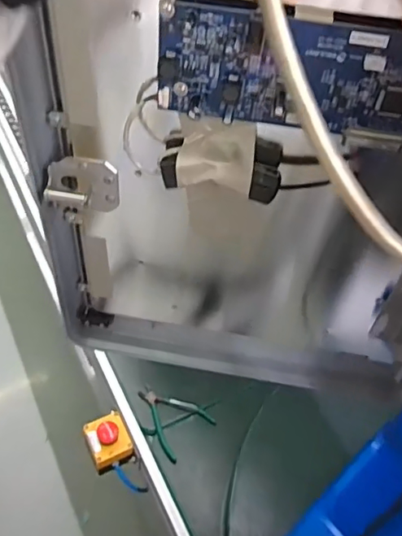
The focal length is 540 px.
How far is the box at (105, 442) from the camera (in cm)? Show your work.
Edges: (97, 418), (119, 464)
Actual size across the view ≈ 9.5 cm
Size in pixels = √((119 - 97)² + (464 - 418)²) = 51 px
Distance from the camera = focal length × actual size / size in pixels = 540 × 9.5 / 51 = 100.6 cm
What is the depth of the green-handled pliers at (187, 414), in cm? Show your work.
Edges: (137, 392), (216, 424)
Actual size across the view ≈ 15.9 cm
Size in pixels = √((216 - 137)² + (424 - 392)²) = 85 px
Distance from the camera = focal length × actual size / size in pixels = 540 × 15.9 / 85 = 101.0 cm
